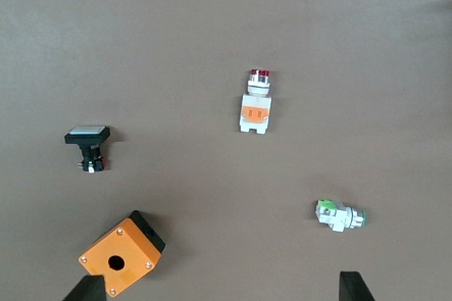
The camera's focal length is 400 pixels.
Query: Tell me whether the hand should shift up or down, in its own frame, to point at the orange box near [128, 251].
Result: Down.
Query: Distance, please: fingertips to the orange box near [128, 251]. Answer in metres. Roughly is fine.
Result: 0.39 m.
